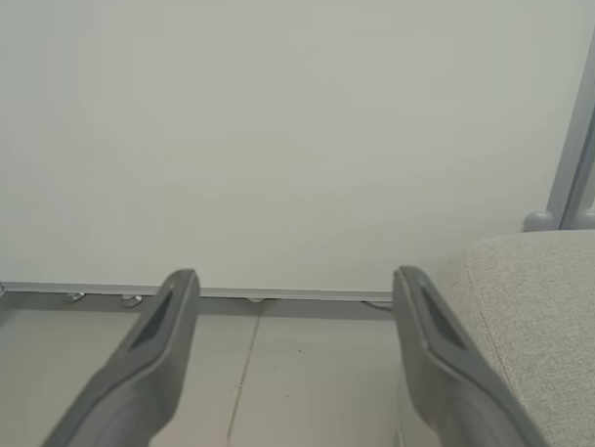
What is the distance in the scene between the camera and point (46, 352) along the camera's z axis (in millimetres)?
828

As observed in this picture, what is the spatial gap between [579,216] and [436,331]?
0.793 meters

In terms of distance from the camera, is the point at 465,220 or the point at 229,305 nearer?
the point at 465,220

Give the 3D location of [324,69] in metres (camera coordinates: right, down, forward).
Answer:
(0.036, -0.210, 0.668)

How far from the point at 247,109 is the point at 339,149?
5.80 inches

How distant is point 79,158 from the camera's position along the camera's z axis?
0.747 meters

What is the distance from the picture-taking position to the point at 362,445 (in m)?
0.668

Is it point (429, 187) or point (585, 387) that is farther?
point (429, 187)

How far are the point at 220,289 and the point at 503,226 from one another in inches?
19.32

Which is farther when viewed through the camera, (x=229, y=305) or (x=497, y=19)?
(x=229, y=305)

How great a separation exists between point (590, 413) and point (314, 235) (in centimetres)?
54.3

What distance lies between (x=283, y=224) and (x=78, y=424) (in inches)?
28.39

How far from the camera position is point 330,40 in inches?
25.54

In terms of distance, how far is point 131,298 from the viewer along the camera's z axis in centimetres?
94.3

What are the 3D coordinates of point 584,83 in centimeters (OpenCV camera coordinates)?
(39.3, -19.1, 66.5)

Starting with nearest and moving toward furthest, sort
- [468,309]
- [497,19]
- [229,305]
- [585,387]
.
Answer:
[585,387], [468,309], [497,19], [229,305]

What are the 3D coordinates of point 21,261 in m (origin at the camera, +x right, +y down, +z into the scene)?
(-0.500, 0.069, 0.852)

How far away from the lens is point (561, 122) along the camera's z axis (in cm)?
69.1

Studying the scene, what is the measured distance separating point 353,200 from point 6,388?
2.099 feet

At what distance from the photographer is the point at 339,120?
70.2cm

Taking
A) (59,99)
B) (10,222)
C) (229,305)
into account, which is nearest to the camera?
(59,99)

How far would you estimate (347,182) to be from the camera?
74.8 centimetres

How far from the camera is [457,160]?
72.6cm
